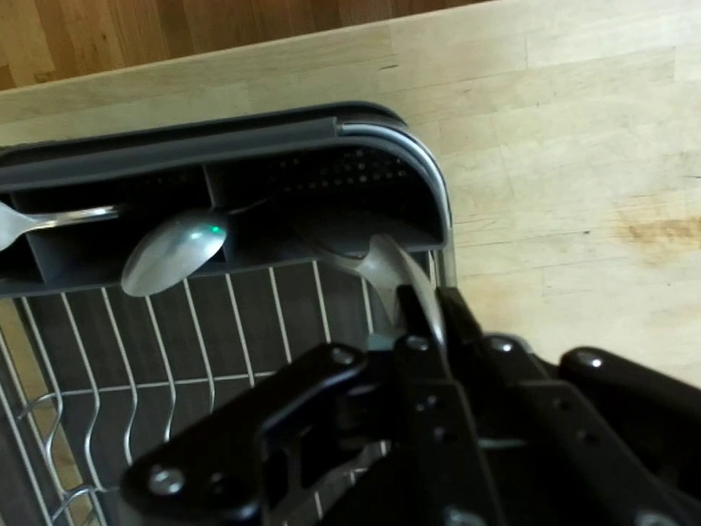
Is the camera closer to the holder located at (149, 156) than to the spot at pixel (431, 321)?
no
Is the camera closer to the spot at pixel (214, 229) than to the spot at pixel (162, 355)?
yes
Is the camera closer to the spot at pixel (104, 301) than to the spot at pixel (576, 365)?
no
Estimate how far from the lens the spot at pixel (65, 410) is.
around 40.3 centimeters
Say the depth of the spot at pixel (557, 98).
around 36.3 centimeters
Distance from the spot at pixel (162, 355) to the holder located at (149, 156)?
around 19.5 centimeters
